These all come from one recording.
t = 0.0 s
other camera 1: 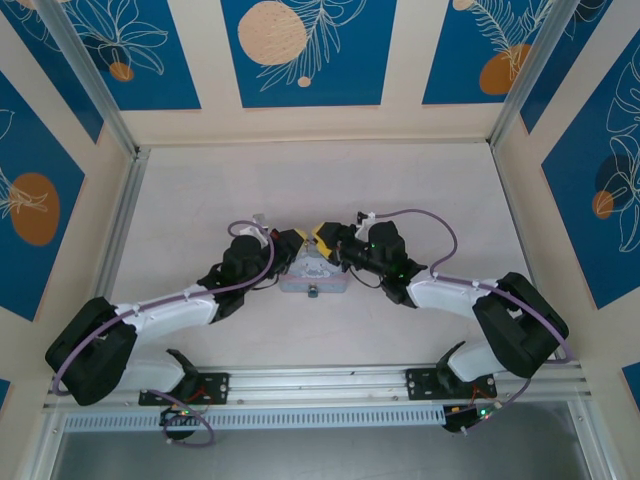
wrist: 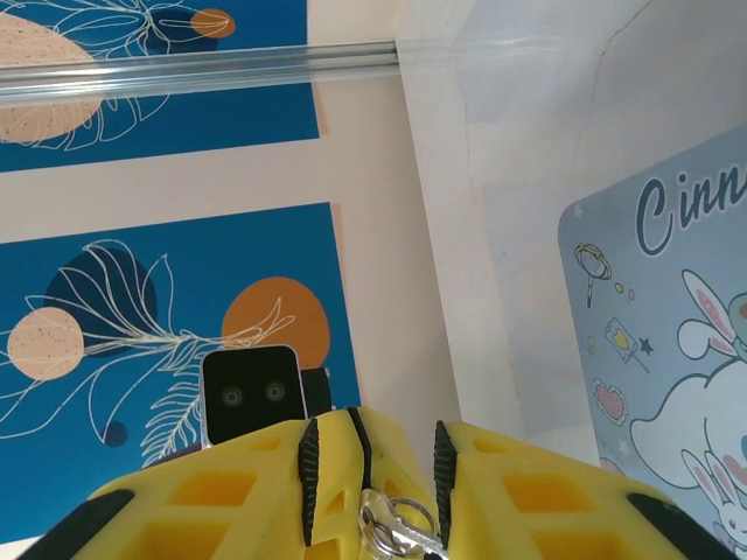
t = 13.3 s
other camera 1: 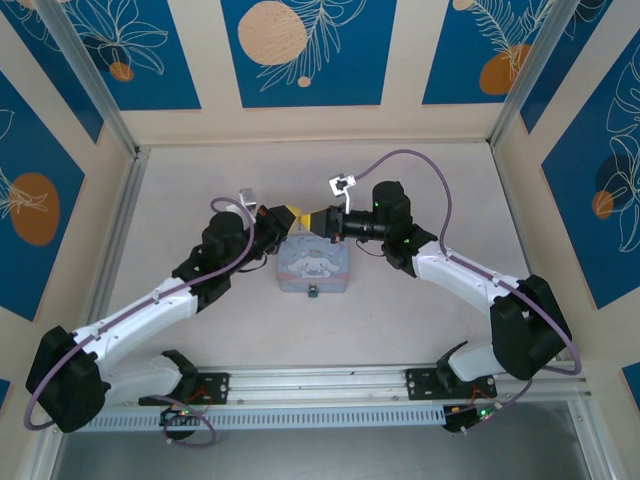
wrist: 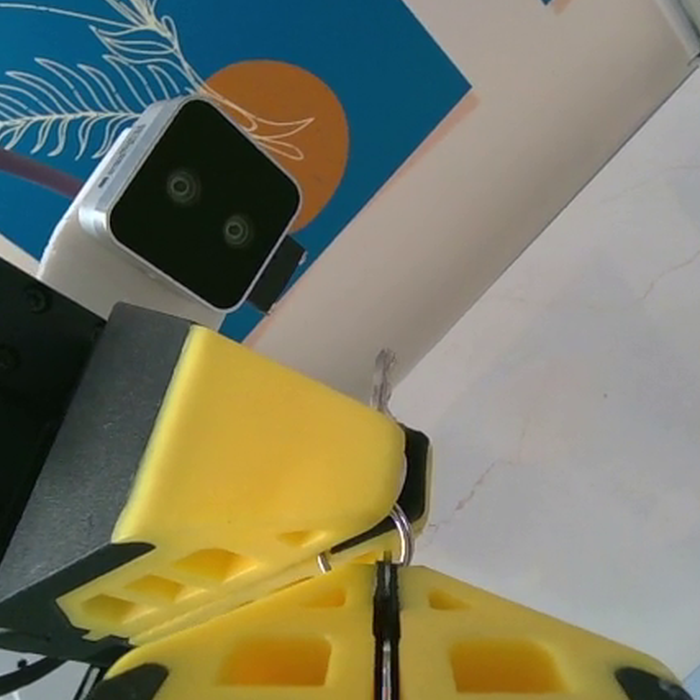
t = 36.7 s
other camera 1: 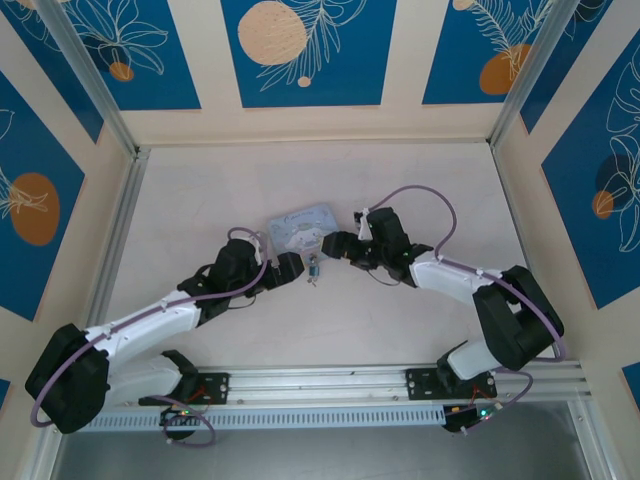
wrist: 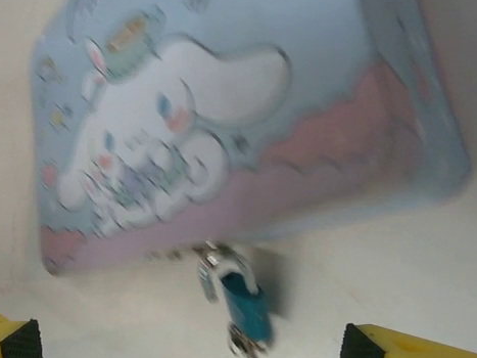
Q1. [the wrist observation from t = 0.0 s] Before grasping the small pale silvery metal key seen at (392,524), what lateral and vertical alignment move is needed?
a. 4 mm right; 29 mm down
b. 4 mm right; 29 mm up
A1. a.

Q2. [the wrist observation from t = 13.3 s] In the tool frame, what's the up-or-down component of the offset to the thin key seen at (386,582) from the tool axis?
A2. 11 mm up.

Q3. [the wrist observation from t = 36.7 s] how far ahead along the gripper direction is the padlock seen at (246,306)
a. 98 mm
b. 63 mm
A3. b.

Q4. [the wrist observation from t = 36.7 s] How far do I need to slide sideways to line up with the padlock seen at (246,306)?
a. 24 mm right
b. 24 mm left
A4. a.

